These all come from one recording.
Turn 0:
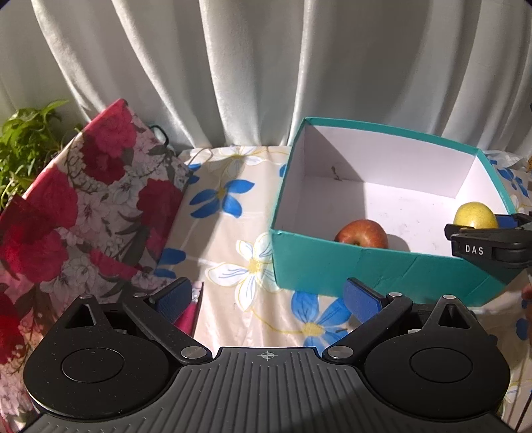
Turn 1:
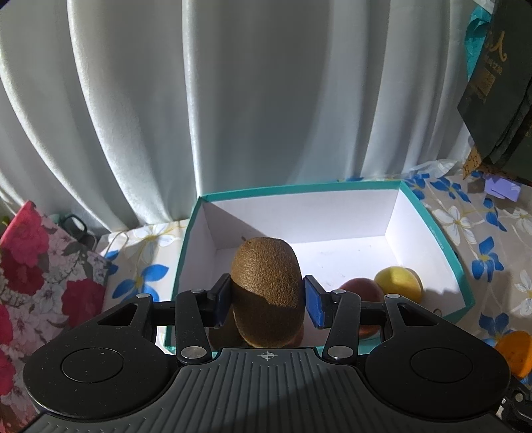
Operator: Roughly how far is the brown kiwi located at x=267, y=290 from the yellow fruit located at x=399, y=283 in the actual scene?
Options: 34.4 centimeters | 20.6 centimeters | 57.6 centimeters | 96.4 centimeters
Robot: 20.6 centimeters
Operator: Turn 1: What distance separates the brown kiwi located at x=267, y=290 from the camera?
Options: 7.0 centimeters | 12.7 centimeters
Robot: 12.7 centimeters
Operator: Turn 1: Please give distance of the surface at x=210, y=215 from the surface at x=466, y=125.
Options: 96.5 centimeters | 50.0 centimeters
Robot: 50.0 centimeters
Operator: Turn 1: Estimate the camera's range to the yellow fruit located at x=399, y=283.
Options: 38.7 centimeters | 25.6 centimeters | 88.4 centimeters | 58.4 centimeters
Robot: 25.6 centimeters
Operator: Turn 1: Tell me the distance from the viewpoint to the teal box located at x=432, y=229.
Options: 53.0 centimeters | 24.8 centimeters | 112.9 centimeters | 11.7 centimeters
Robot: 24.8 centimeters
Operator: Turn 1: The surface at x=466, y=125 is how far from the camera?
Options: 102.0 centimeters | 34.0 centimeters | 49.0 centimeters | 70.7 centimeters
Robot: 34.0 centimeters
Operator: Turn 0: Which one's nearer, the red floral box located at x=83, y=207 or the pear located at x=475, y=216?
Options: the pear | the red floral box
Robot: the pear
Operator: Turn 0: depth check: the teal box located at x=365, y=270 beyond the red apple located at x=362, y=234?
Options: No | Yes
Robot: No
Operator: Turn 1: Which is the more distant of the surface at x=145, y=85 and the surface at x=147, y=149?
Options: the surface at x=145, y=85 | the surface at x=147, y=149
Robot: the surface at x=147, y=149
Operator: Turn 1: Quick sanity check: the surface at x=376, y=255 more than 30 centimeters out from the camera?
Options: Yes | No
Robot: Yes
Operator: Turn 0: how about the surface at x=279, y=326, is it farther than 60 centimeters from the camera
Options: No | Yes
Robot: No
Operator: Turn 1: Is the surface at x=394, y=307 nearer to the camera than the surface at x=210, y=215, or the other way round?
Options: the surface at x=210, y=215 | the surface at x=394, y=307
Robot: the surface at x=394, y=307
